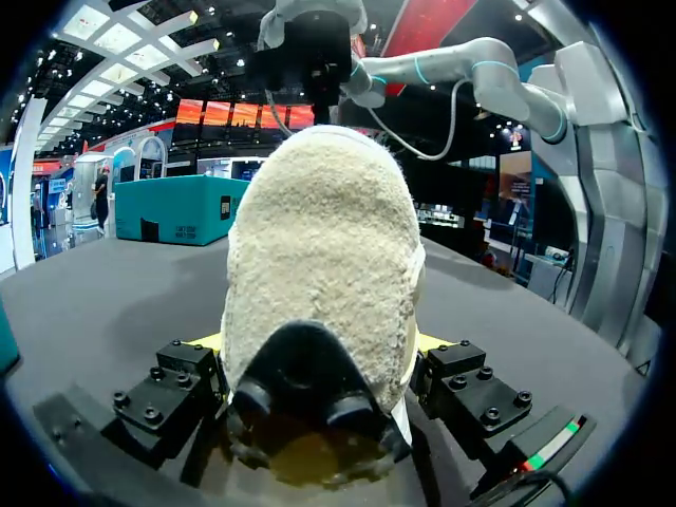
How far from the surface at (165, 188) is the surface at (193, 160)? A rough figure will do. Tell me briefly.
Answer: They're about 524 cm apart.
Estimate the distance that separates the surface at (145, 184) and the surface at (452, 322). A rough figure will do. Tell me briefly.
Answer: Straight line: 59 cm.
Need to know the nearer one: the surface at (494, 301) or the surface at (202, 89). Tell me briefly.
Answer: The surface at (494, 301) sits closer.
Give me the range from the camera to the surface at (145, 184). A rough figure will do. Tell me briefly.
Answer: About 34 cm.
